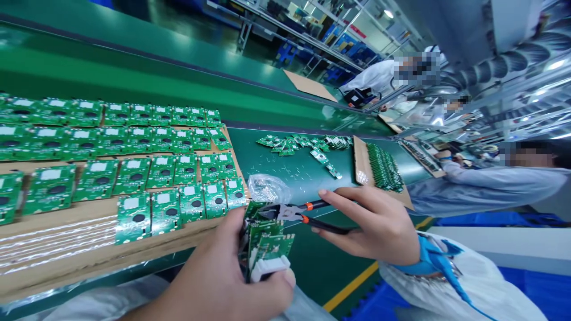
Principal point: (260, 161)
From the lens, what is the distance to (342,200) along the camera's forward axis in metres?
0.15

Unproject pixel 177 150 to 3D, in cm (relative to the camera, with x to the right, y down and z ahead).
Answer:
(-14.4, -2.5, 24.4)

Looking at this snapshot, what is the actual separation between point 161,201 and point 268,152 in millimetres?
286

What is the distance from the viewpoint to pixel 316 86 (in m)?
0.96

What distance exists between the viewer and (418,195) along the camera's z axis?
5.209 ft

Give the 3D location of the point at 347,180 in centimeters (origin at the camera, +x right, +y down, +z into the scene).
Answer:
(30.8, 9.3, 50.2)

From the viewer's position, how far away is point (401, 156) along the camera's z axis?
106.2 centimetres

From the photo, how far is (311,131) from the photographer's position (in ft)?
1.91

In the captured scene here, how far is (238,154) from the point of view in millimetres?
362

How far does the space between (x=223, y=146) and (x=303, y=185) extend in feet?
0.84

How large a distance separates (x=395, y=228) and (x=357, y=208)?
3.4 centimetres

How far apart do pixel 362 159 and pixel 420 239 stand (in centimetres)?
54.6

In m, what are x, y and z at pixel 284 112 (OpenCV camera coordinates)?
(0.151, -0.400, 0.885)

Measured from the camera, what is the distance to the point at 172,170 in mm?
222

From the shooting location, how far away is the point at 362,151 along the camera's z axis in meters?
0.65

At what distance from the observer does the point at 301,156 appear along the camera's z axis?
1.493 ft

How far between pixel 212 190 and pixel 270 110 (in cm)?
73.4
